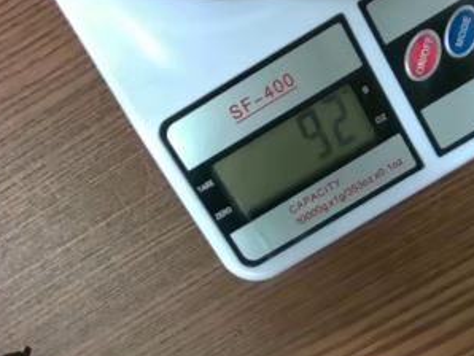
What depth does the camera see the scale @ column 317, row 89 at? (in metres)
0.161 m
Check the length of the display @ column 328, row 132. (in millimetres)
50 mm
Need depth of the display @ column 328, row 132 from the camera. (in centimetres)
16.4 cm
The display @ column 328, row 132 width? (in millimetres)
21 mm
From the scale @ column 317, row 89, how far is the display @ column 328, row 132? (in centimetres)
1.4 cm
